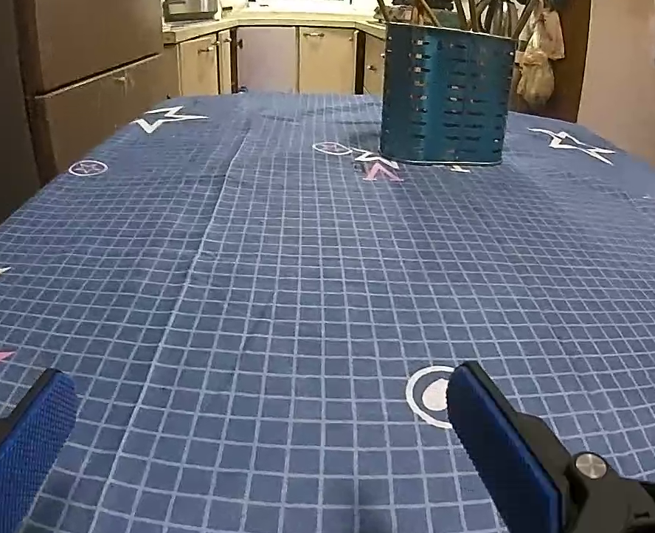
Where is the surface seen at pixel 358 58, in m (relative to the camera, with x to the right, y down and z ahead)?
(0.225, -1.278, 2.608)

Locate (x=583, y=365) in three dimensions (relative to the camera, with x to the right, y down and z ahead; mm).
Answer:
(136, 52, 208)

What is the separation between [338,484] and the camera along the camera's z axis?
0.15 meters

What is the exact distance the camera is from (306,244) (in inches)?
11.75

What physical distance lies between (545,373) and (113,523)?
0.654ft

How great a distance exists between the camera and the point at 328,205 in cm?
35.1

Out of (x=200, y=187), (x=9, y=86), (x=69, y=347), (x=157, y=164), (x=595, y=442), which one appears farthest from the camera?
(x=9, y=86)

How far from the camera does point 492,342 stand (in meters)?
0.22

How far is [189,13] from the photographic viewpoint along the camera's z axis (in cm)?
257.5

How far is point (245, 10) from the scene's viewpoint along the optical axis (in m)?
2.90

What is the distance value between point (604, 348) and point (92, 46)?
914 millimetres

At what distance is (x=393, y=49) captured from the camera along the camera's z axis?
405 millimetres

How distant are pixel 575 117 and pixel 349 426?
1.51 meters

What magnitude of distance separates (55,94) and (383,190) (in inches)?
24.18

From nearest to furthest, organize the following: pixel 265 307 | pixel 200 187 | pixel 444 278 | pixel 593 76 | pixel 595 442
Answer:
pixel 595 442, pixel 265 307, pixel 444 278, pixel 200 187, pixel 593 76

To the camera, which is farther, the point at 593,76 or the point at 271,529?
the point at 593,76

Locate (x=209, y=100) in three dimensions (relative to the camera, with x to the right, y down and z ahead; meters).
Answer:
(-0.188, -0.273, 0.691)

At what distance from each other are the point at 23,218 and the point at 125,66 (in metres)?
0.72

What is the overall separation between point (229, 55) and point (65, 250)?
2463 mm

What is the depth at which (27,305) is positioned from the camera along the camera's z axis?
22.0 centimetres

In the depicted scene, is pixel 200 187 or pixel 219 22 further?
pixel 219 22

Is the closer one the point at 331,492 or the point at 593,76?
the point at 331,492

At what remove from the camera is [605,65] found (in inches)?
47.39
